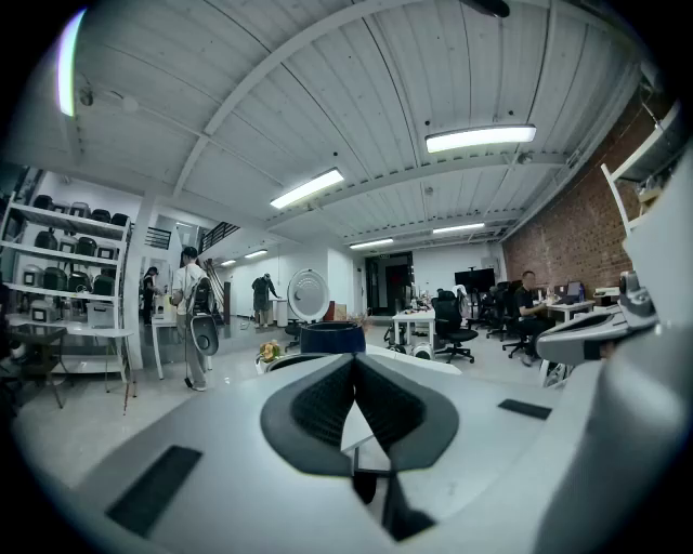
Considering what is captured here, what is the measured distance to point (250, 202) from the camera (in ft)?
8.777

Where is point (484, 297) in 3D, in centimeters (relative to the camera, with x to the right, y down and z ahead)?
(345.7, 56.3, 352.5)

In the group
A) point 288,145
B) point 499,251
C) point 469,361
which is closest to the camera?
point 288,145

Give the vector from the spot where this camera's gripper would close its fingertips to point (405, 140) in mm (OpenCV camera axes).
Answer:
(651, -1684, 1474)

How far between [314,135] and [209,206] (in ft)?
7.797

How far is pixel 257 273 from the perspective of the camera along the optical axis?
5059mm

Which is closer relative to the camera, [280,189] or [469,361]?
[469,361]

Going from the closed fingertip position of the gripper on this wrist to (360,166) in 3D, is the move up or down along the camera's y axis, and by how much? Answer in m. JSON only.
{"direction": "up", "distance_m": 1.587}

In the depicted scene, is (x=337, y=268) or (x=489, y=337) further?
(x=337, y=268)

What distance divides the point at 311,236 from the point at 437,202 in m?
3.186

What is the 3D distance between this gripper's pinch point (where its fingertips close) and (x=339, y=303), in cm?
418.3

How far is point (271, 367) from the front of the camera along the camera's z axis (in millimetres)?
384

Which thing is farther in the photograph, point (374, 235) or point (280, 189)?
point (374, 235)

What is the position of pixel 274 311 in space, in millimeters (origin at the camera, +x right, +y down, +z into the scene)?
(-2178, 1027, 4382)

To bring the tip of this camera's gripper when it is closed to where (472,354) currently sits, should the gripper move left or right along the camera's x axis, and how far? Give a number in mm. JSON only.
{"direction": "right", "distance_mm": 2021}

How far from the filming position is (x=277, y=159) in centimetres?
179.7

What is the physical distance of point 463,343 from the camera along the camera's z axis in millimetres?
2747

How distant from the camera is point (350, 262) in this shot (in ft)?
16.227

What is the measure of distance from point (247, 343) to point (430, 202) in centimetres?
472.9

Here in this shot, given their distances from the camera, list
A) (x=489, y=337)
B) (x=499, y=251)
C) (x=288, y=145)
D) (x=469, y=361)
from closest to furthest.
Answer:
(x=288, y=145), (x=469, y=361), (x=489, y=337), (x=499, y=251)

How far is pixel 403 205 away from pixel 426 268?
7.741 feet

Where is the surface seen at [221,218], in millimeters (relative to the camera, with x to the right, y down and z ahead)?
(-2498, -1111, 2591)

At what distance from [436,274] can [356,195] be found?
3.474 meters

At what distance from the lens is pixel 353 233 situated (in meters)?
4.466

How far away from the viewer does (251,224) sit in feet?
10.476

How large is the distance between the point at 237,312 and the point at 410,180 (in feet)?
21.176

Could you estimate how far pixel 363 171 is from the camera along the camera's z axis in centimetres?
215.6
